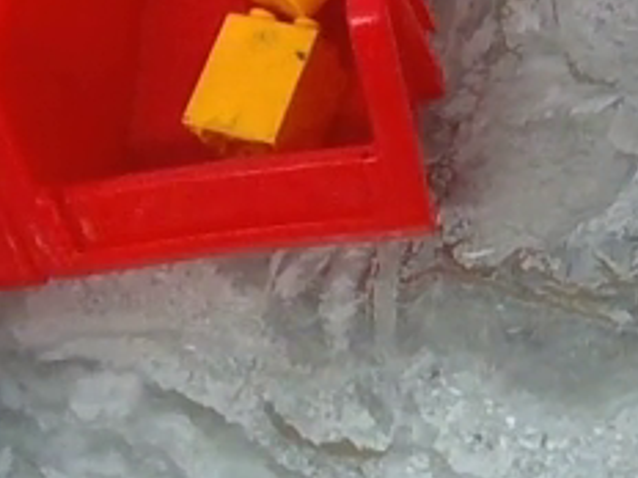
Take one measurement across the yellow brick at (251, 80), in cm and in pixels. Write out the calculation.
Actual span ≈ 4.1 cm
Endpoints: (207, 61), (333, 115)
Apparent span = sqrt((333 - 207)^2 + (115 - 61)^2) = 137 px
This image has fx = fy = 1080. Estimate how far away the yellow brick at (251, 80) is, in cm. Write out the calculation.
Depth = focal length * actual span / apparent span = 1080 * 4.1 / 137 = 32.3 cm
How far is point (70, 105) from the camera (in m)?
0.33
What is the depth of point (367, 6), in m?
0.27
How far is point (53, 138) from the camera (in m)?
0.32
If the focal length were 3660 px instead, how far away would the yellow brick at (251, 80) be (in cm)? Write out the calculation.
Depth = focal length * actual span / apparent span = 3660 * 4.1 / 137 = 109.5 cm
